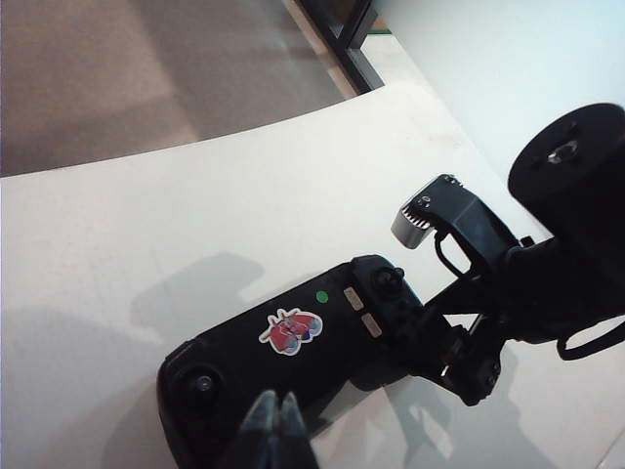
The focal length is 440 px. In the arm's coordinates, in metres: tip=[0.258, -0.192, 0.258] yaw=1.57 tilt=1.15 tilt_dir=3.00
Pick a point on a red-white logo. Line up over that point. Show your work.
Red-white logo: at (290, 331)
Where the gripper would land: below the image
Offset right in the image ≈ 0.055 m
Offset up in the image ≈ 0.110 m
Image right, in the arm's axes = (cos(yaw), sin(yaw)) = (cos(1.57), sin(1.57)) = (0.001, 1.000)
Image up, in the arm's axes = (-sin(yaw), cos(yaw)) = (-1.000, 0.001)
Move = offset right × image right + offset up × image up = 0.055 × (0.001, 1.000) + 0.110 × (-1.000, 0.001) = (-0.110, 0.055) m
New position = tip + move = (0.258, -0.192) + (-0.110, 0.055) = (0.148, -0.137) m
Distance to move = √((-0.110)² + 0.055²) = 0.123 m
Lined up already (within 0.02 m)? 0.123 ≥ 0.02, so no
